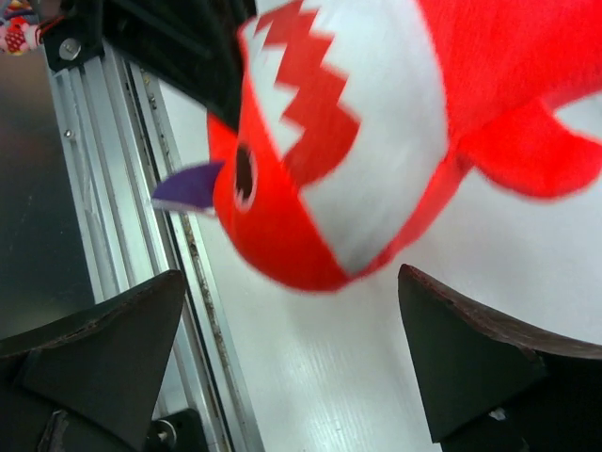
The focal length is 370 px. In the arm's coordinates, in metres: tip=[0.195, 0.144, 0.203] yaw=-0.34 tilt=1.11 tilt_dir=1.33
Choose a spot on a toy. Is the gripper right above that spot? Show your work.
Toy: pixel (377, 101)
Where the gripper would land: (289, 276)
Offset right in the picture ~ 0.038 m
Offset up in the picture ~ 0.049 m
Picture right, in the arm's axes = (cos(yaw), sin(yaw)) = (cos(-0.34), sin(-0.34)) = (0.943, -0.333)
Picture up, in the arm's axes = (-sin(yaw), cos(yaw)) = (0.333, 0.943)
Move = offset right * picture right + offset up * picture up = 0.038 * (0.943, -0.333) + 0.049 * (0.333, 0.943) = (0.052, 0.034) m
New position = tip + move = (0.195, 0.144) + (0.052, 0.034) = (0.247, 0.178) m
Distance to move = sqrt(0.052**2 + 0.034**2) = 0.062 m
Lined up (within 0.02 m)? 0.062 >= 0.02, so no
